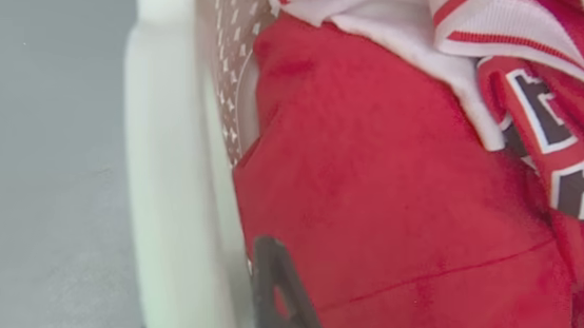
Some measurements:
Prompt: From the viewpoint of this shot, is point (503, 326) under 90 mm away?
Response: No

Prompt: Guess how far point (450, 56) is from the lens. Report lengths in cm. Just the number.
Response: 20.8

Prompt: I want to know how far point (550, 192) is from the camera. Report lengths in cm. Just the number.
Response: 20.1

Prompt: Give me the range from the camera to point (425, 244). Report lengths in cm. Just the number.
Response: 19.4

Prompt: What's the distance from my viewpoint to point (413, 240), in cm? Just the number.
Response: 19.4

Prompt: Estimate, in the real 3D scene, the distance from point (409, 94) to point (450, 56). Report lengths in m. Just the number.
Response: 0.020

